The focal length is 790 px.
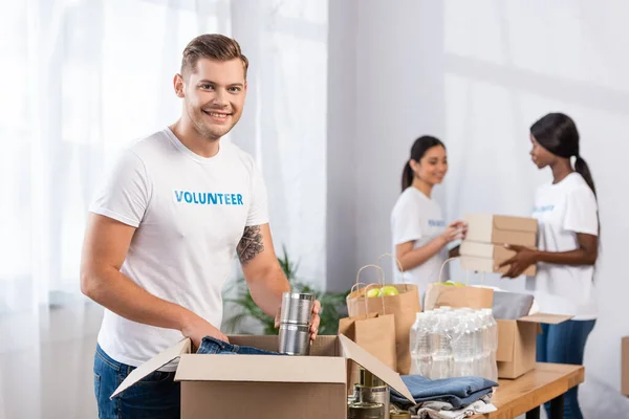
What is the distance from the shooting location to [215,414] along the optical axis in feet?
4.57

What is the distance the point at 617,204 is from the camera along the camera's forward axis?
4.14 m

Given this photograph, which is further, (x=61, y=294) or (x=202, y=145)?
(x=61, y=294)

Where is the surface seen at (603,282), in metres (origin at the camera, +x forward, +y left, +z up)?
(4.15, -1.51, -0.38)

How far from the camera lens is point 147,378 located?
1.82 meters

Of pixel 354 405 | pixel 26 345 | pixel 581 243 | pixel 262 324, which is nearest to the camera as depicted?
pixel 354 405

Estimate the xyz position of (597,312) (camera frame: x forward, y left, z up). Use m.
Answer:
(4.00, -1.43, -0.52)

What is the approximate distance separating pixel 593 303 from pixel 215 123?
2.73 meters

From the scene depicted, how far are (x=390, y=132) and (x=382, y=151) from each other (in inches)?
5.3

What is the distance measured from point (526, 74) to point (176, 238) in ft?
10.2

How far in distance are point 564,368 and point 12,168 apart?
2.17 m

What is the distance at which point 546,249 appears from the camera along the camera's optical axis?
4.01m

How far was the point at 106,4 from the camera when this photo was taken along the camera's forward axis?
3.58 m

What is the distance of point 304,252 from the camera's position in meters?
4.88

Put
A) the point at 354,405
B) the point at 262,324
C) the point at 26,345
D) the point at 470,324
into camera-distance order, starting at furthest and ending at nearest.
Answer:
1. the point at 262,324
2. the point at 26,345
3. the point at 470,324
4. the point at 354,405

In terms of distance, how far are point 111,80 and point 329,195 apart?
179 cm

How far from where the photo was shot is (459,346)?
83.7 inches

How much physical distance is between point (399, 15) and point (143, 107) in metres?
1.99

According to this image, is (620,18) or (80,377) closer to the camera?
(80,377)

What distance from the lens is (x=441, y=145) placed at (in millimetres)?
4379

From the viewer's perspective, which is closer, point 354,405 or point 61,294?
point 354,405

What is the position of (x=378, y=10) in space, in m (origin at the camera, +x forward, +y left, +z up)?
(5.12, -0.42, 1.28)

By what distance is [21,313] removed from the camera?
312 cm
